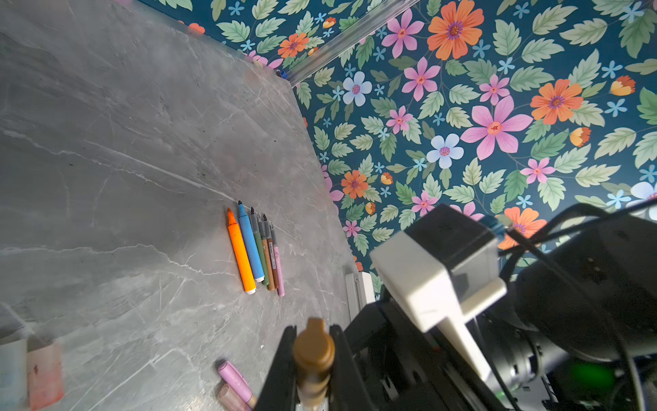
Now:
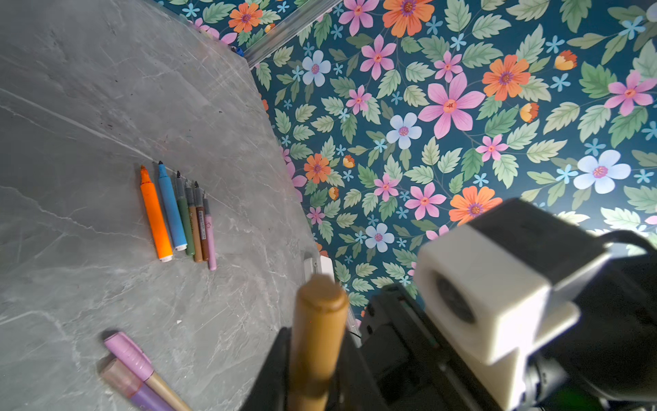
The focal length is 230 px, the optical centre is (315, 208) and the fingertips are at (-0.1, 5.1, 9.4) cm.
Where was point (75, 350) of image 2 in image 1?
[200, 379]
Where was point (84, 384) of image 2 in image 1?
[208, 407]
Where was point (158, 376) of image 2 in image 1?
[253, 396]
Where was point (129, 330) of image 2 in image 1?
[231, 358]
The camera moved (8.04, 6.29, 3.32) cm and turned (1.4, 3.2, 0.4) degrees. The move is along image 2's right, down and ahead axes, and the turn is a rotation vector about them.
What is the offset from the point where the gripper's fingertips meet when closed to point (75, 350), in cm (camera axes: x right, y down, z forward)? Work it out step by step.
Same point in image 1: (200, 379)
Lens distortion: small
Without the rotation = (200, 379) rotated by (-1.4, -3.2, -0.4) degrees = (182, 394)
Disparity in x = 182 − 75 = 107 px
Pixels from centre = 182 − 315 = -133 px
Depth = (focal length × move right − pixels from centre × move ahead) / disparity = (230 × 8.04 − (-133) × 3.32) / 107 = (1849.2 − (-441.56)) / 107 = 2290.76 / 107 = 21.4 cm
Right of the camera ≈ -22.5 cm
Down from the camera ≈ 12.5 cm
From the fingertips = (right, down, depth) − fingertips = (-22.5, 12.5, 21.4) − (-0.1, 5.1, 9.4) = (-22.4, 7.4, 12.0) cm
Is that point where the fingertips would close? no
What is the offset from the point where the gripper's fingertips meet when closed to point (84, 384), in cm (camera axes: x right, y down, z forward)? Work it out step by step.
Same point in image 1: (208, 407)
Lens distortion: small
Without the rotation = (208, 407) rotated by (-1.4, -3.2, -0.4) degrees = (191, 424)
Disparity in x = 191 − 84 = 107 px
Pixels from centre = 191 − 315 = -124 px
Depth = (focal length × move right − pixels from centre × move ahead) / disparity = (230 × 8.04 − (-124) × 3.32) / 107 = (1849.2 − (-411.68)) / 107 = 2260.88 / 107 = 21.1 cm
Right of the camera ≈ -21.4 cm
Down from the camera ≈ 15.3 cm
From the fingertips = (right, down, depth) − fingertips = (-21.4, 15.3, 21.1) − (-0.1, 5.1, 9.4) = (-21.3, 10.2, 11.7) cm
Is that point where the fingertips would close? no
